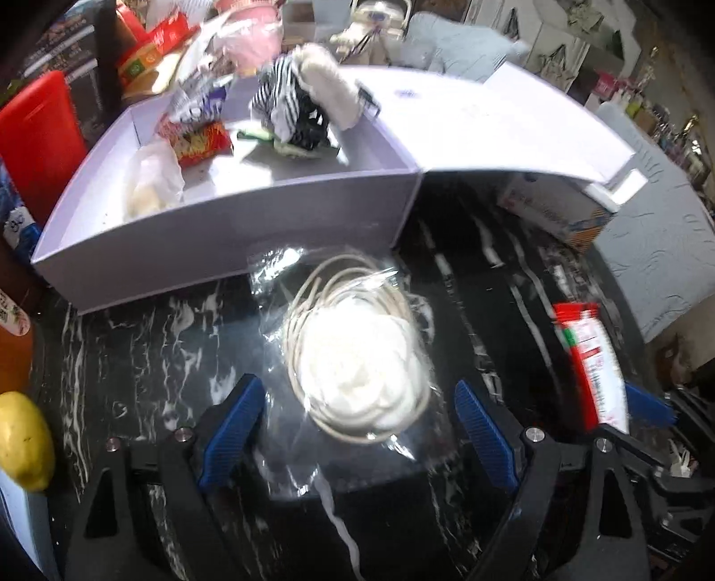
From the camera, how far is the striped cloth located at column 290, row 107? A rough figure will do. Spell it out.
Fourteen centimetres.
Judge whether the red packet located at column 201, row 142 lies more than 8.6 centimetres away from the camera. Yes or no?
Yes.
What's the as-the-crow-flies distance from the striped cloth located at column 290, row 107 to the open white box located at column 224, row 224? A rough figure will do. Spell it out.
Nine centimetres.
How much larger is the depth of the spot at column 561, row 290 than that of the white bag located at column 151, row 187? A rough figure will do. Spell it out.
Five centimetres.
